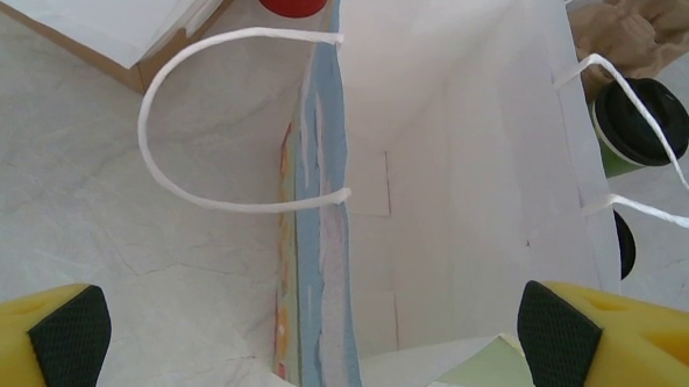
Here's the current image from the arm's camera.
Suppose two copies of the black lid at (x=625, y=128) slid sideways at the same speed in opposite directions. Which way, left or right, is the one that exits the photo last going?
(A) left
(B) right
(A) left
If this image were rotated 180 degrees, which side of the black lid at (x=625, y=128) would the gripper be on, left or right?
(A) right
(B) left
(A) right
